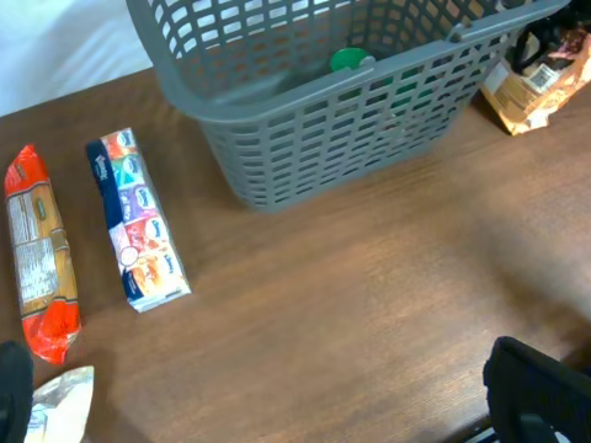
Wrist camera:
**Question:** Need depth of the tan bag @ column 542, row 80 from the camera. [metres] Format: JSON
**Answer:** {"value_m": 0.574}

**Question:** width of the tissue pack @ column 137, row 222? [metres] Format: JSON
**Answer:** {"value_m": 0.075}

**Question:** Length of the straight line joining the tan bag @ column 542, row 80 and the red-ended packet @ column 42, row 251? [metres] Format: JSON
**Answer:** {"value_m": 0.742}

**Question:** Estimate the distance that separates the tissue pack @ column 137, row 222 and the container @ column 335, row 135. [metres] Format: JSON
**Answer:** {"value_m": 0.286}

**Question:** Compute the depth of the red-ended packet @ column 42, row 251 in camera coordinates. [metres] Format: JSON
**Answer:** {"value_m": 0.534}

